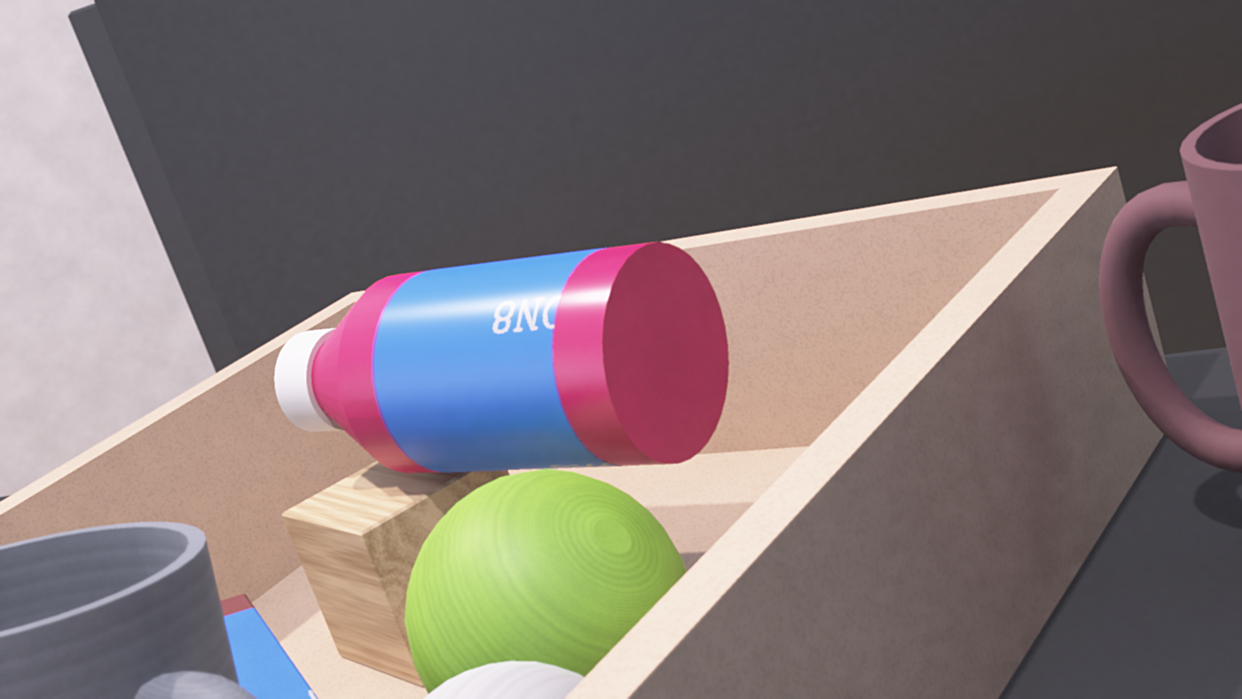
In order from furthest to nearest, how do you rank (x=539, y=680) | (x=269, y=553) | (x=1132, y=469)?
1. (x=269, y=553)
2. (x=1132, y=469)
3. (x=539, y=680)

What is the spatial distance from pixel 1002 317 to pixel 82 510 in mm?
293

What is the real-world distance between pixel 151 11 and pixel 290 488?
1.798ft

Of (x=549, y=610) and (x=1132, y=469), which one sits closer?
(x=549, y=610)

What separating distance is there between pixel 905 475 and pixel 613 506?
75 mm

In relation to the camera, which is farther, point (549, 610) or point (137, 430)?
point (137, 430)

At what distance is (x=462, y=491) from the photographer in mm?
480

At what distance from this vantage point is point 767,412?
555 millimetres

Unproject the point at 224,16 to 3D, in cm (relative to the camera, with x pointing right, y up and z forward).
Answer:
(-23.8, 20.0, 102.8)

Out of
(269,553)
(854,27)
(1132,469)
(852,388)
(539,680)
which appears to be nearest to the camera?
(539,680)

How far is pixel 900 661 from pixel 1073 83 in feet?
1.703

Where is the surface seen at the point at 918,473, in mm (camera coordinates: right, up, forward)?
(63, -26, 361)

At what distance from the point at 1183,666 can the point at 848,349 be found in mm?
181

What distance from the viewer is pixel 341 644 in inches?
20.01

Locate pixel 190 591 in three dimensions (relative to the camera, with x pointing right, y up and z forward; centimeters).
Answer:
(-7.2, -4.0, 28.6)

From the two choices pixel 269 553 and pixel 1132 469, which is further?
pixel 269 553

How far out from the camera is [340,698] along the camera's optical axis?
48.6cm

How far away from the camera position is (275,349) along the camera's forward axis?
1.975 ft

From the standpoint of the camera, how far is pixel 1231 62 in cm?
76.8

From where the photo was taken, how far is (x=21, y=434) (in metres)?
2.858

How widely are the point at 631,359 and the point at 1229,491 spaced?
15.7 centimetres

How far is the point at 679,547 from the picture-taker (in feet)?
1.670

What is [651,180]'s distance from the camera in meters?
0.935
